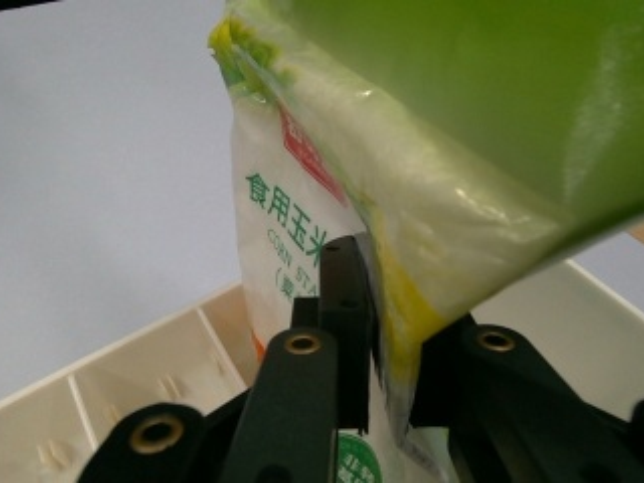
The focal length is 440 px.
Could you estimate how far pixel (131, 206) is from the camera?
The camera is 29.0 cm from pixel (131, 206).
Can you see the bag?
Yes.
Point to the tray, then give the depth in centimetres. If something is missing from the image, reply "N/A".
(157, 353), 18.5 cm
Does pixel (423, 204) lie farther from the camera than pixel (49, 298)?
No.
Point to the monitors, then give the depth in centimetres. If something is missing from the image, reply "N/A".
N/A
